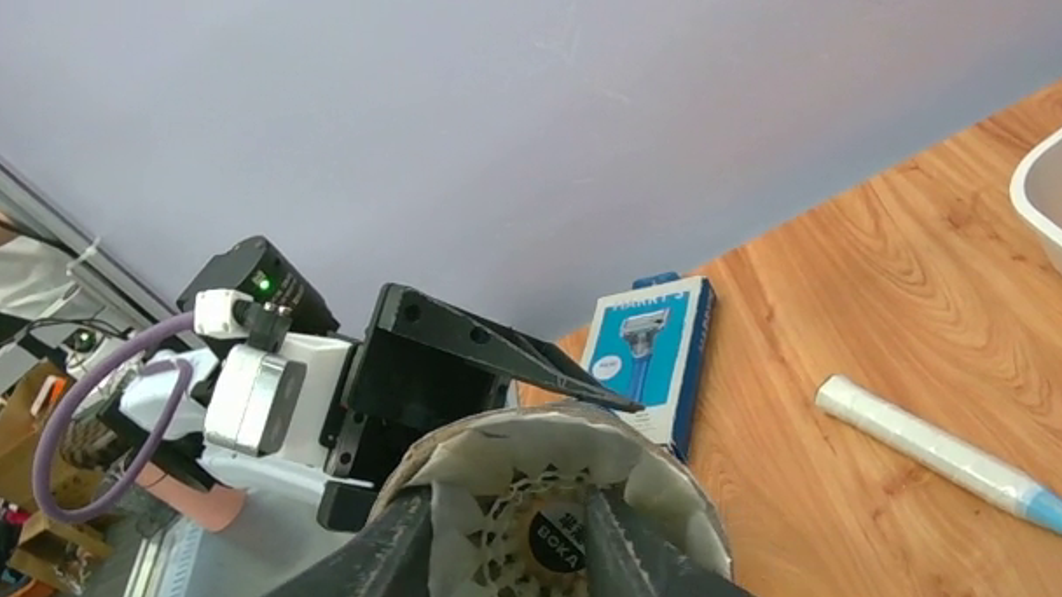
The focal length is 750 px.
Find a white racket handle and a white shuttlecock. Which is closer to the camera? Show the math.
White racket handle: at (1001, 484), depth ≈ 45.3 cm
White shuttlecock: at (512, 466), depth ≈ 13.7 cm
Compare the depths: 13.7 < 45.3
Closer to the camera: white shuttlecock
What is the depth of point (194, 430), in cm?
63.9
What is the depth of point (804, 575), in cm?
50.7
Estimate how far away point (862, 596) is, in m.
0.478
